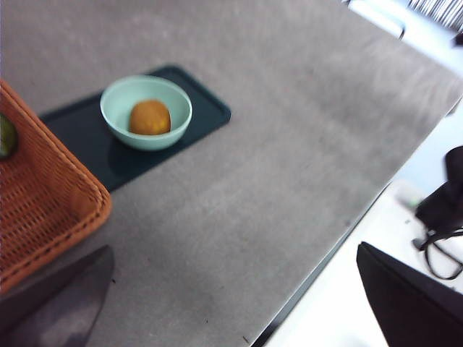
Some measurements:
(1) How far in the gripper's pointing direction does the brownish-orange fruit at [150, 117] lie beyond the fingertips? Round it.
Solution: 35 centimetres
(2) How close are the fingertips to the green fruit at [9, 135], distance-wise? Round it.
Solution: 39 centimetres
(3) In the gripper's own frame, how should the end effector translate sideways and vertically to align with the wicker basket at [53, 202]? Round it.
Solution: 22 centimetres to the left and 10 centimetres down
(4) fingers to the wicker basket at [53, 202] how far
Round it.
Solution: 35 centimetres
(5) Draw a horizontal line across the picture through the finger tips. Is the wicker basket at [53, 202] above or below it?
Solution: above
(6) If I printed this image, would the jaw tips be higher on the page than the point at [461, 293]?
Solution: yes
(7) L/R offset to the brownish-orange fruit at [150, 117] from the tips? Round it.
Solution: 12 centimetres to the left
